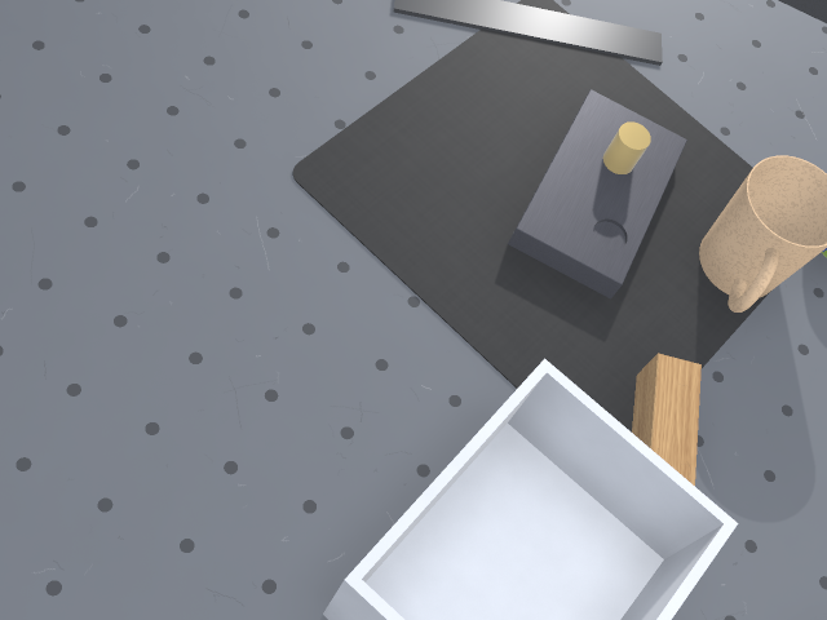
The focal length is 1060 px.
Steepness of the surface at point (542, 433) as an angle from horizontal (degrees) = 90
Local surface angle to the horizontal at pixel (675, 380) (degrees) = 0
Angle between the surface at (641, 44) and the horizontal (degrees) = 0
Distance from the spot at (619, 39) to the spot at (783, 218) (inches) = 9
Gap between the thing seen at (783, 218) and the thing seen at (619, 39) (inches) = 7
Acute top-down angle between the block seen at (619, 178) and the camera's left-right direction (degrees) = 64
